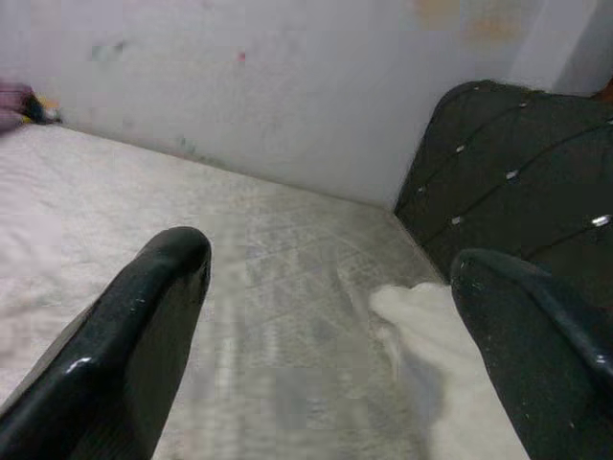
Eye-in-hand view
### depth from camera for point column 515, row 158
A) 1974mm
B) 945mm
B

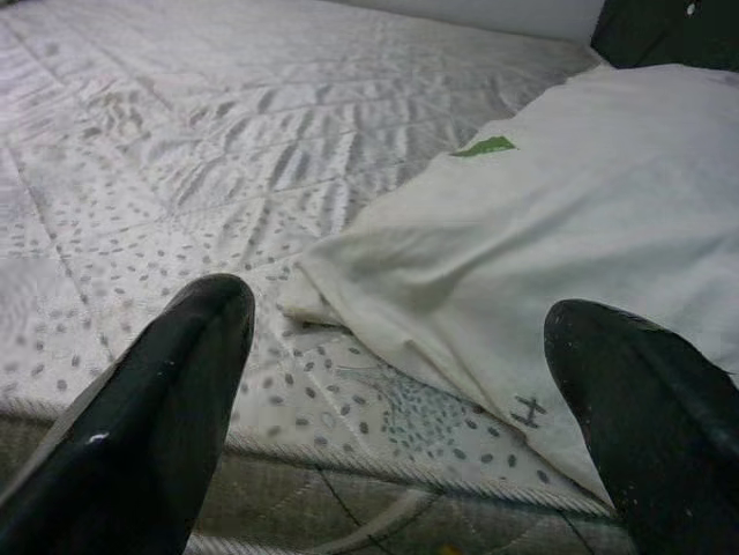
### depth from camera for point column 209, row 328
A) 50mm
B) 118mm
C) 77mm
C

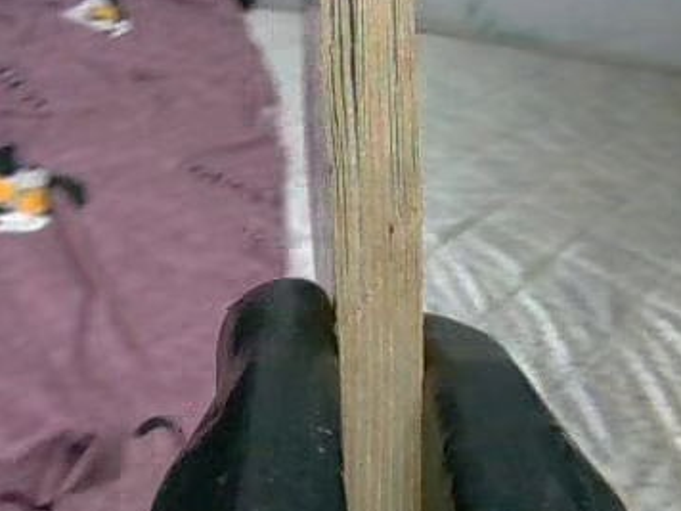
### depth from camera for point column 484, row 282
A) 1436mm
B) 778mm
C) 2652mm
B

